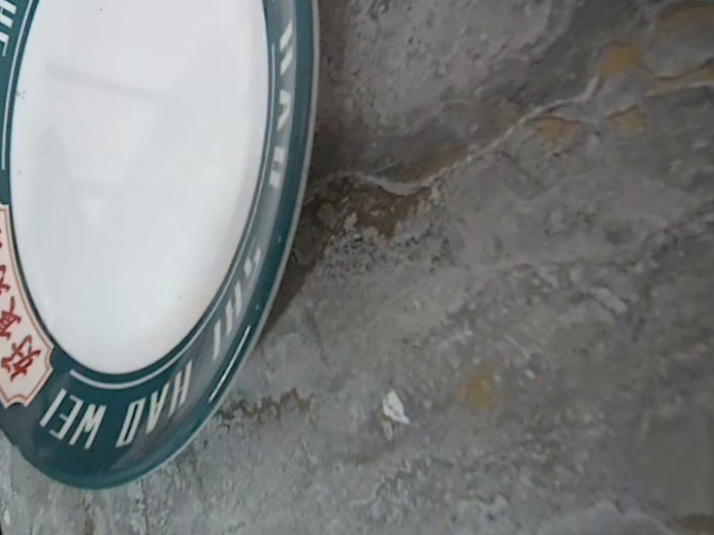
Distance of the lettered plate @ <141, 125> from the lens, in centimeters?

21.2 centimeters.

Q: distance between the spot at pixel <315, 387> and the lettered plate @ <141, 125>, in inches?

4.0 inches.

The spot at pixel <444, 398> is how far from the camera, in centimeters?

14.6 centimeters.

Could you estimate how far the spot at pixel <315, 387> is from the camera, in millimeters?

167 millimeters.

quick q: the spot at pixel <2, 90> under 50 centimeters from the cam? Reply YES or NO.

YES.

